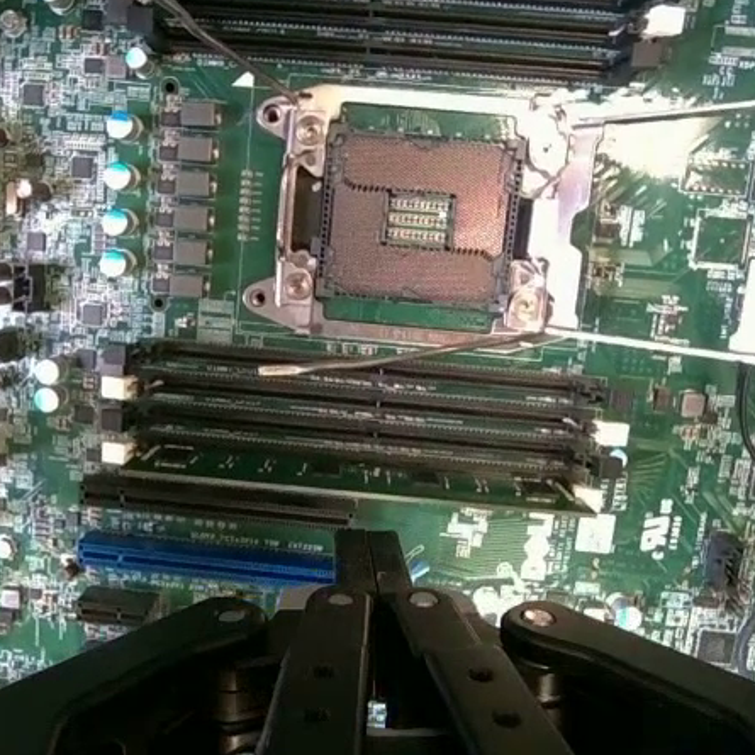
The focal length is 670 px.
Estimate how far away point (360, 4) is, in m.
0.196
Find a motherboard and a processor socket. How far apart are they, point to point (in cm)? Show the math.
Motherboard: pixel (487, 48), depth ≈ 19.6 cm
Processor socket: pixel (413, 219), depth ≈ 20.4 cm
Offset in the image plane ≈ 5.3 cm
Depth offset = 20.4 − 19.6 = 0.8 cm
Distance = √(offset in the image plane² + depth offset²) = √(5.3² + 0.8²) = 5.4 cm
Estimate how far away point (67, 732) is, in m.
0.076
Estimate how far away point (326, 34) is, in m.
0.198
